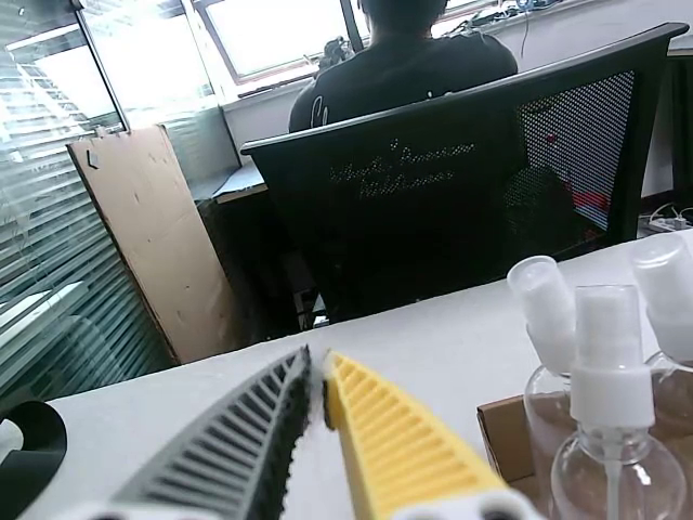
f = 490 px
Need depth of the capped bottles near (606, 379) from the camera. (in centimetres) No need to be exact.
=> 16 centimetres.
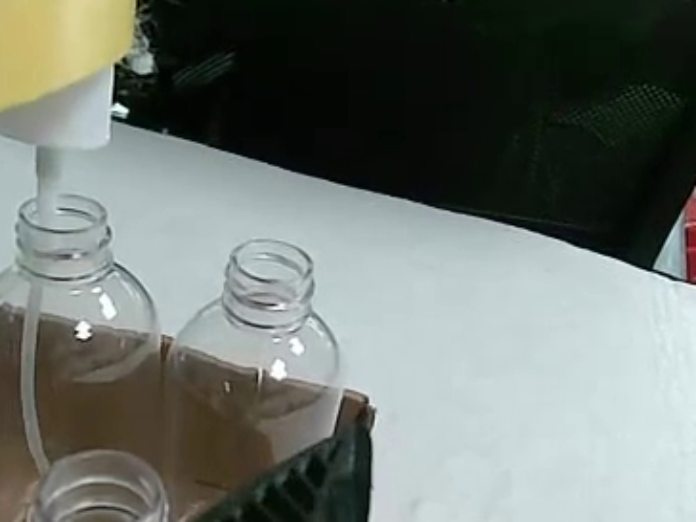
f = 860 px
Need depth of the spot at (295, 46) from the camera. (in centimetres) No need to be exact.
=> 60 centimetres.
